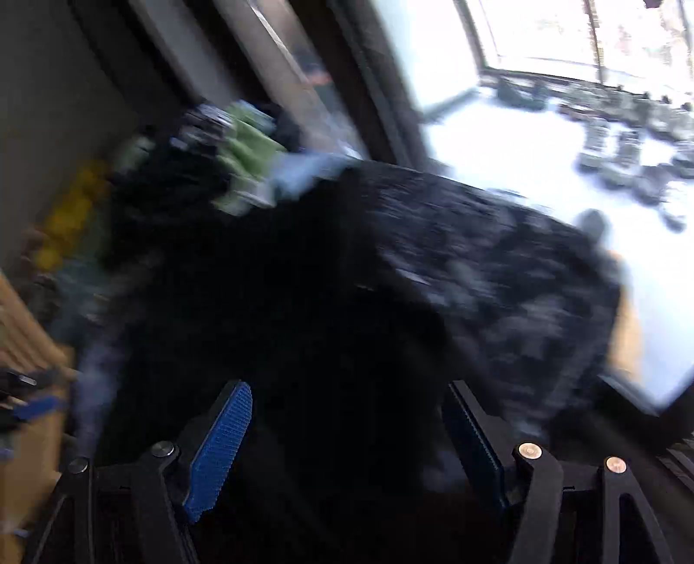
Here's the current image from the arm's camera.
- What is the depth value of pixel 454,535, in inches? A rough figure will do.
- ~6 in
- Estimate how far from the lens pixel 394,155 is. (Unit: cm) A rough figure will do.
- ~46 cm
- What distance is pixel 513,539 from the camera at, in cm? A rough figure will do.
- ~4 cm
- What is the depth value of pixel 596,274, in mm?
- ~213 mm
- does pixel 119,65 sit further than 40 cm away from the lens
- Yes
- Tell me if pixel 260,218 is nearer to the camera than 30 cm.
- No
